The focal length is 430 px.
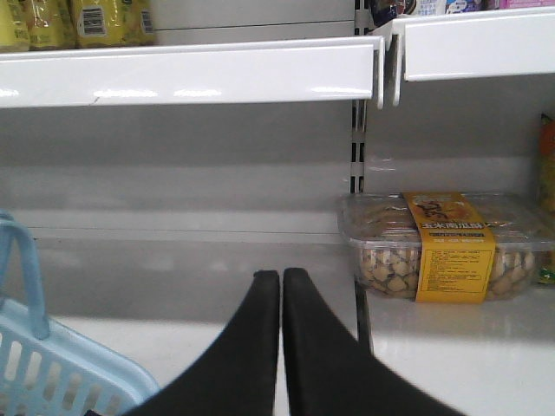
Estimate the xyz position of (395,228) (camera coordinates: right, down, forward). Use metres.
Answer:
(0.133, 0.039, 0.499)

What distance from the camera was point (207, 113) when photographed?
23.92 inches

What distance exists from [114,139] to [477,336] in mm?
542

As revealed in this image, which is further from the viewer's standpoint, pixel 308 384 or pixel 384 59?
pixel 384 59

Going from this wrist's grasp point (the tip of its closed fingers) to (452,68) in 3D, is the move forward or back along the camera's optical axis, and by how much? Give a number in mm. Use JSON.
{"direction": "forward", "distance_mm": 96}

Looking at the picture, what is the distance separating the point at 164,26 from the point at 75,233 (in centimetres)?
36.6

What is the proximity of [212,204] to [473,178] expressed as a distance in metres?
0.37

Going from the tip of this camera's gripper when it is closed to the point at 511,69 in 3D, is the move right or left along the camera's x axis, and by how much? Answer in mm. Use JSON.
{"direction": "right", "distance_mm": 114}

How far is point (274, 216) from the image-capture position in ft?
2.14

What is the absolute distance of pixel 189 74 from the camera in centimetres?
25.9

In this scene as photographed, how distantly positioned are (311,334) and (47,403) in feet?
1.11

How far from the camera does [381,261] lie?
0.49 m

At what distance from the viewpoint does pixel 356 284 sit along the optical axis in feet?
1.79

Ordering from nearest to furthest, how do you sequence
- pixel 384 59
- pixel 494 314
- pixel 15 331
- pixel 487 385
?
pixel 384 59
pixel 15 331
pixel 487 385
pixel 494 314

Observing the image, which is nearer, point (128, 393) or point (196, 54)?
point (196, 54)

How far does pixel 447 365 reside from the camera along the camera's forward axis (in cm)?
41.2

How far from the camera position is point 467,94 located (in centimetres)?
55.2

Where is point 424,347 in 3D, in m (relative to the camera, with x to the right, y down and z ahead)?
(0.145, 0.154, 0.435)

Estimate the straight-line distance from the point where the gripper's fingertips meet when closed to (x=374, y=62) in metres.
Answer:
0.17

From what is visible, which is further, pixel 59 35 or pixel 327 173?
pixel 327 173

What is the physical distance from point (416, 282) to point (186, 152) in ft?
1.19

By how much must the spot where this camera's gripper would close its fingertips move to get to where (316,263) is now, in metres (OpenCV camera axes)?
(0.053, 0.067, 0.490)

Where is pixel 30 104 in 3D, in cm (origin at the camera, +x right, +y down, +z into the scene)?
(-15.9, -5.8, 27.6)

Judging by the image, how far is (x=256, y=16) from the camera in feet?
1.81

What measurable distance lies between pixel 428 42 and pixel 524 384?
1.094ft

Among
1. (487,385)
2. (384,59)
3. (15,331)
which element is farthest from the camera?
(487,385)

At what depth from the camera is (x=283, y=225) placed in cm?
65.4
